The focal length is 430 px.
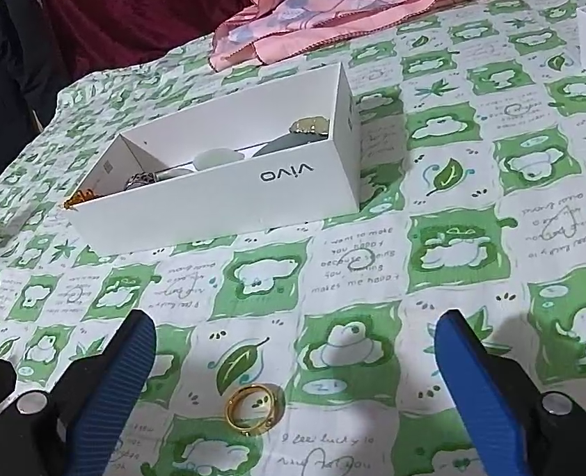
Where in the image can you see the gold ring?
(255, 407)

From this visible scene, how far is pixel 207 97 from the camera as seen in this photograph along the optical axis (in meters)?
0.424

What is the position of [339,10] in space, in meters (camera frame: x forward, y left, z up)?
(0.452, -0.055, 0.267)

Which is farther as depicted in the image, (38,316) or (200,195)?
(38,316)

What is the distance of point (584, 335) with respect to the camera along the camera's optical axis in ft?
0.402

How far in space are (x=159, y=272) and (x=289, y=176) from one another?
98mm

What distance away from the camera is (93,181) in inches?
11.07

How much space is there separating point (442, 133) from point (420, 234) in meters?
0.082

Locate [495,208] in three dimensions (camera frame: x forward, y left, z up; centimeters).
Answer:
(18.1, -9.3, 1.2)

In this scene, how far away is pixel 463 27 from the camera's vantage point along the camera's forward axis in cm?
33.2

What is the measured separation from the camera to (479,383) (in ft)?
0.276

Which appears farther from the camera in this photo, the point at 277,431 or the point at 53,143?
the point at 53,143

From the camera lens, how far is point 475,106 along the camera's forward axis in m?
0.242

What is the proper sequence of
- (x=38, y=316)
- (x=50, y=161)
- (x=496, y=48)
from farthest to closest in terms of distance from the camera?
(x=50, y=161), (x=496, y=48), (x=38, y=316)

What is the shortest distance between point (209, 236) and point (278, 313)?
0.080m

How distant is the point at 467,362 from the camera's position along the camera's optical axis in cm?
9.2

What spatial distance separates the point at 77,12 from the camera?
25.14 inches

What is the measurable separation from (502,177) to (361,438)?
0.139 meters
